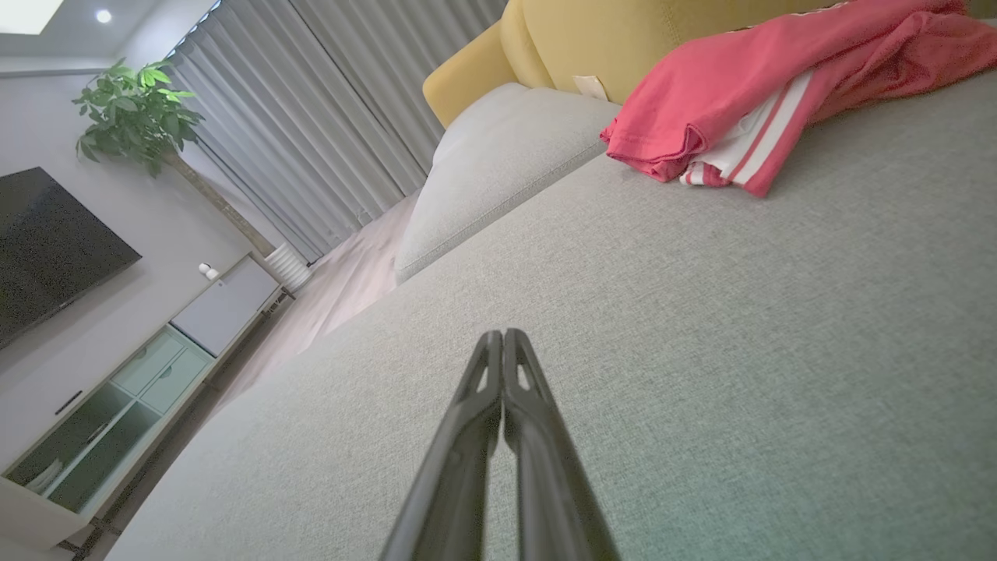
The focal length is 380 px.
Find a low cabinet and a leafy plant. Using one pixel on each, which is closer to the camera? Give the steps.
Low cabinet: pixel (149, 382), depth: about 189.1 cm
Leafy plant: pixel (132, 108), depth: about 252.2 cm
Comparison: 189.1 < 252.2
Closer: low cabinet
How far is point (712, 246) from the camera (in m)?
0.220
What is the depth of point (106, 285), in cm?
225.1
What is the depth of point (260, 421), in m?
0.420
